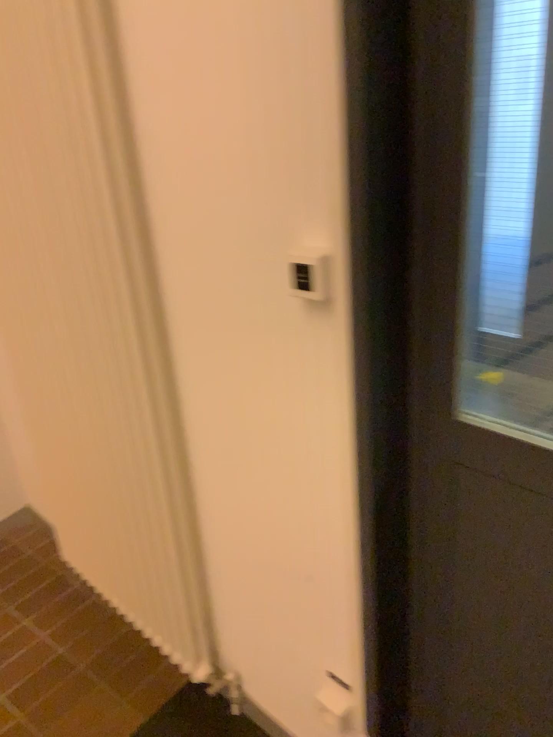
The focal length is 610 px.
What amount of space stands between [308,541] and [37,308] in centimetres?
85

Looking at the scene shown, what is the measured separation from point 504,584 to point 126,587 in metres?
1.15

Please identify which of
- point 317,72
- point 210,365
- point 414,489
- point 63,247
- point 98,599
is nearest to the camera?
point 317,72

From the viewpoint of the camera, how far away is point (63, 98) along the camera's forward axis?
1179mm

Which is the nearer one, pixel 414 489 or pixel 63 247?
pixel 414 489

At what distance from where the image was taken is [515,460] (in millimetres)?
943

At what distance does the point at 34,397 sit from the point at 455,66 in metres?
1.40

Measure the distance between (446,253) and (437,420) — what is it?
0.27 metres

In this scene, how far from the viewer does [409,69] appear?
0.83 metres

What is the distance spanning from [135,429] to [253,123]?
770 millimetres

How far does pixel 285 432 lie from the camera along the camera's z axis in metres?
1.14

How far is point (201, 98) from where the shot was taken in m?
1.01

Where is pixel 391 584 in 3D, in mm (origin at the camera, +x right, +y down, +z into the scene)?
(229, 441, 1208)

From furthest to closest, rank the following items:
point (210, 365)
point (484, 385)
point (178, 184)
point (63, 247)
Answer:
point (63, 247) > point (210, 365) > point (178, 184) > point (484, 385)

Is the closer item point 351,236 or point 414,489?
point 351,236

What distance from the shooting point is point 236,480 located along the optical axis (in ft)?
4.32

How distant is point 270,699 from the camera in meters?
1.60

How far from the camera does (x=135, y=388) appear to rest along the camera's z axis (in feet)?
4.55

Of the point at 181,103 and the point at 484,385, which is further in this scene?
the point at 181,103

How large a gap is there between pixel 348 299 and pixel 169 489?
28.9 inches

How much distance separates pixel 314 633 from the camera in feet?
4.34

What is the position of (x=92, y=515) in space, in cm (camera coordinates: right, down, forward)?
(-54, 46, 181)

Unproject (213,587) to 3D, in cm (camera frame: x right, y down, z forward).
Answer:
(-16, 58, 158)
